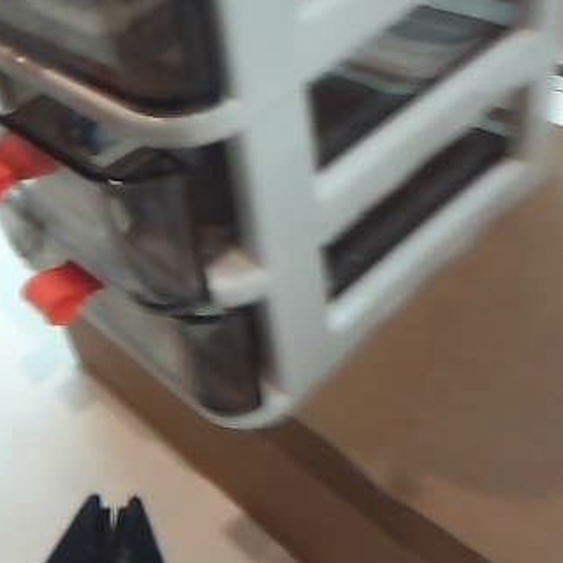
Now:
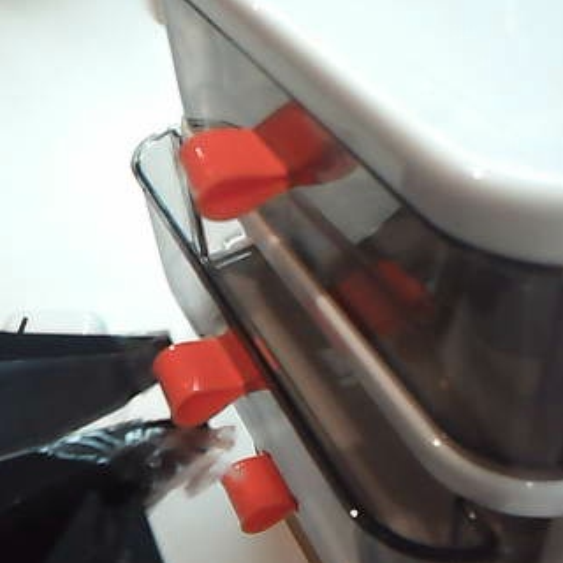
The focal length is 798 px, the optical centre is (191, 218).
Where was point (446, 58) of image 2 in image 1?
out of view
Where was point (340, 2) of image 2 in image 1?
out of view
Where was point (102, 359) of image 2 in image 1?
moved
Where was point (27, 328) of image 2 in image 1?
out of view
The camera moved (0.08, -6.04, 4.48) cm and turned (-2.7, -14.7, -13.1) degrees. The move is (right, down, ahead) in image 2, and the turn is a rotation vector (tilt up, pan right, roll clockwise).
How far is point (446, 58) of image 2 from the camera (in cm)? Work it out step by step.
Same point in image 1: out of view, so can't triangulate
Depth by eye ≈ 10.7 cm
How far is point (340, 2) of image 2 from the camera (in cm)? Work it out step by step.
Same point in image 1: out of view, so can't triangulate
Depth by eye ≈ 12.5 cm
